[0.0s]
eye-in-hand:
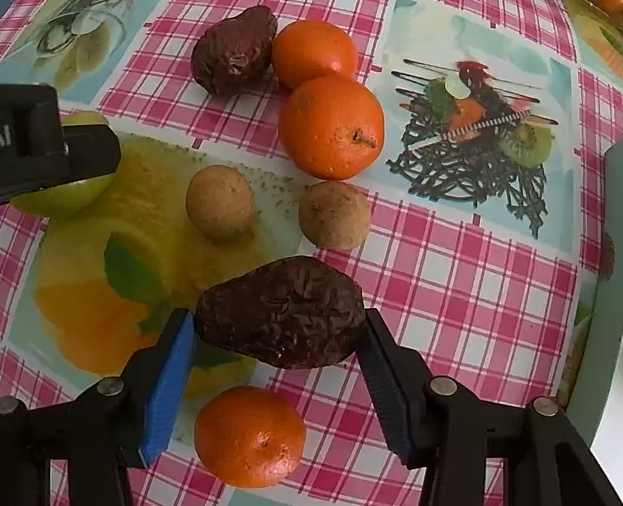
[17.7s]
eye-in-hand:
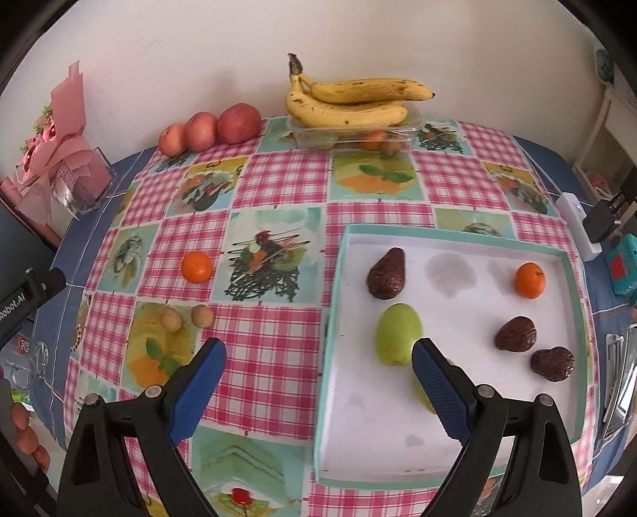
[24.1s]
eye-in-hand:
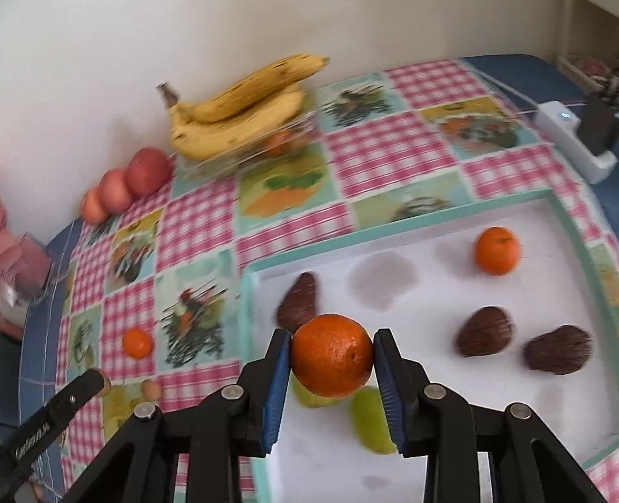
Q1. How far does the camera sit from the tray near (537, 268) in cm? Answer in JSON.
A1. {"estimate_cm": 18.9}

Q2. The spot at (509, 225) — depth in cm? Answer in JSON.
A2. {"estimate_cm": 21.4}

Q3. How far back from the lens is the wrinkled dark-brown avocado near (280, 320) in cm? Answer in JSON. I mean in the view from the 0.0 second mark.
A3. {"estimate_cm": 9.9}

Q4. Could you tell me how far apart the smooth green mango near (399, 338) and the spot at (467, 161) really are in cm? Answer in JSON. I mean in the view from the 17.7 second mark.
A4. {"estimate_cm": 30.4}

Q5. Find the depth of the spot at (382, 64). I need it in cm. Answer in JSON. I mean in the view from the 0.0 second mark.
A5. {"estimate_cm": 15.4}

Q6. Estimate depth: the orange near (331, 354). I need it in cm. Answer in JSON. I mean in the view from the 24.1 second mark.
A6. {"estimate_cm": 10.1}

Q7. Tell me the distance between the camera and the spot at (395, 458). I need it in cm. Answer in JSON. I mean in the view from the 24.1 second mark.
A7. {"estimate_cm": 16.3}

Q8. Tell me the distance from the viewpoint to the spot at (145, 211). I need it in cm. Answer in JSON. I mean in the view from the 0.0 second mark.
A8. {"estimate_cm": 13.7}

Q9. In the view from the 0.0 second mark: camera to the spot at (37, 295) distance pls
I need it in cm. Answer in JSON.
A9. {"estimate_cm": 12.8}

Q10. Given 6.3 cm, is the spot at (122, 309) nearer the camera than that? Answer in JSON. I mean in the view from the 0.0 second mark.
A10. {"estimate": false}

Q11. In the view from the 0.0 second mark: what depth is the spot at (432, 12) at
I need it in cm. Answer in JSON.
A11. {"estimate_cm": 15.8}

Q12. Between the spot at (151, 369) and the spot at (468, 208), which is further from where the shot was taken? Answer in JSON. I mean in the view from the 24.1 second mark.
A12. {"estimate": "spot at (151, 369)"}

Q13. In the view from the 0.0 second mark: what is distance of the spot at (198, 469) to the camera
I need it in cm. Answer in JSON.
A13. {"estimate_cm": 11.8}

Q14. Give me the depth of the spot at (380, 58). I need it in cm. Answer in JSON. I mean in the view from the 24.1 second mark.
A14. {"estimate_cm": 37.3}

